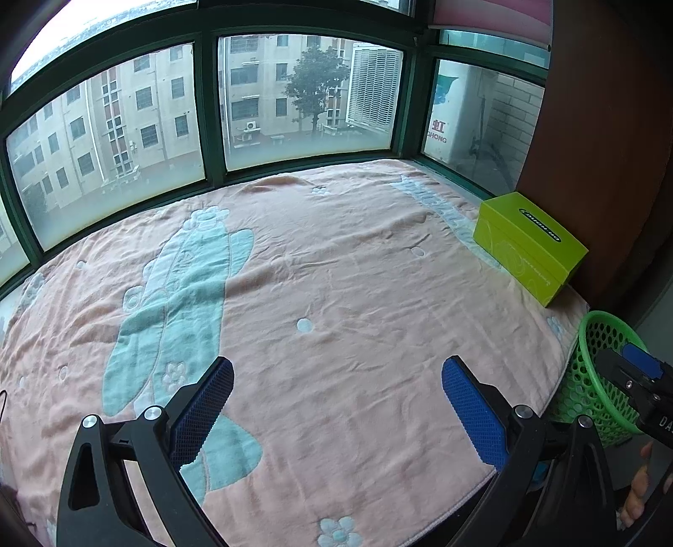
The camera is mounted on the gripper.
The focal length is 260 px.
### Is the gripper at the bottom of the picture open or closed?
The gripper is open, with a wide gap between its two jaws.

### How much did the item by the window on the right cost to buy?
I can't tell its price from a photo.

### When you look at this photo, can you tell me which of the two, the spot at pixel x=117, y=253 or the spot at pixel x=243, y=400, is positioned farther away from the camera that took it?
the spot at pixel x=117, y=253

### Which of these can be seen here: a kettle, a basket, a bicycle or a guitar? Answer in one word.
Basket

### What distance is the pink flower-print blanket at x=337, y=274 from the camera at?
roughly 37.3 centimetres

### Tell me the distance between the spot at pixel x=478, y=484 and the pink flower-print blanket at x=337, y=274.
roughly 32.6 centimetres

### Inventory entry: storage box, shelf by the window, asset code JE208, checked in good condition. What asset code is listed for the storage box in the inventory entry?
Asset code JE208

